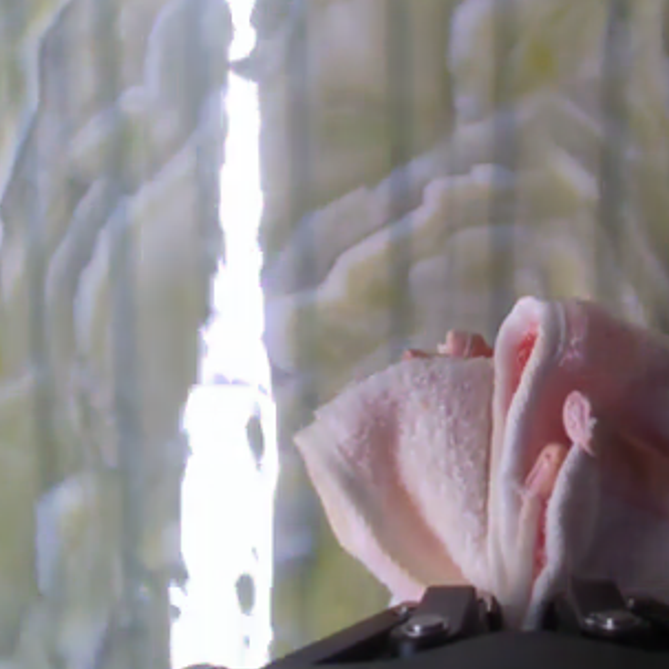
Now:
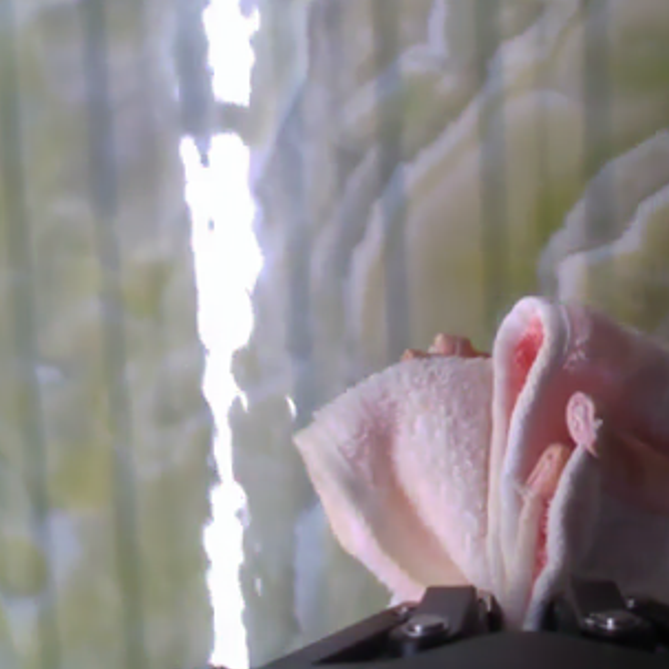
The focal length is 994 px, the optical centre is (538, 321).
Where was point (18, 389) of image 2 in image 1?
out of view
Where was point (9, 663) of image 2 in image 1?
out of view
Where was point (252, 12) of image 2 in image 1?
out of view
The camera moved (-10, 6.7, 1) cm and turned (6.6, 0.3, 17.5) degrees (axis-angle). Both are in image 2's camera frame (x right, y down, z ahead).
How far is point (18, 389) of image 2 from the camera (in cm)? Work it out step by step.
In image 1: out of view, so can't triangulate
Estimated depth ≈ 41.8 cm
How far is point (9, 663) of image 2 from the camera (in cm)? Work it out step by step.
In image 1: out of view, so can't triangulate
Estimated depth ≈ 43.0 cm
